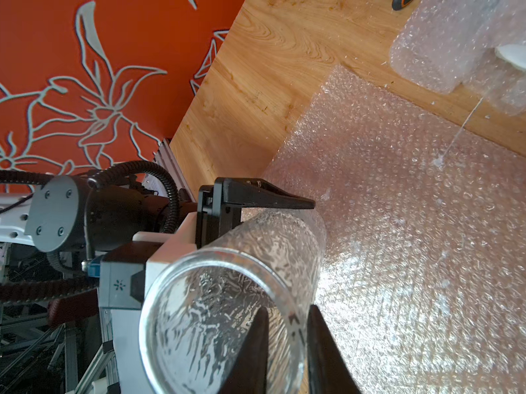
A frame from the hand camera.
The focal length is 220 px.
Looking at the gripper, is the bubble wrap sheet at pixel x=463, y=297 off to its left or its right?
right
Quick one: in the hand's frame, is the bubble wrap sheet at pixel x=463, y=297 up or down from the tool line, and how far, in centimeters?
down by 10.0 centimeters
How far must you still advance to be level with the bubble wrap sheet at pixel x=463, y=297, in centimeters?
9.3 centimeters
